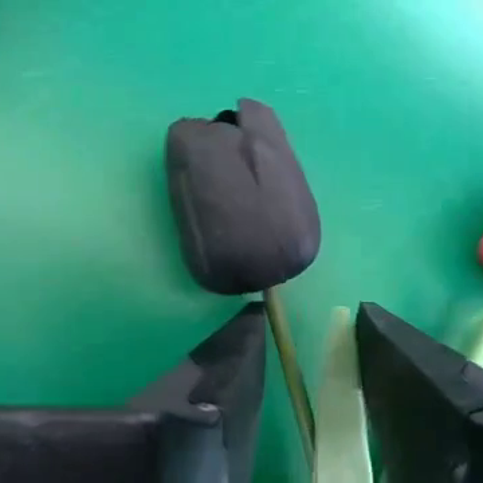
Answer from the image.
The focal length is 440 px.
the black tulip @ <242, 201> distance from lens (inches)	4
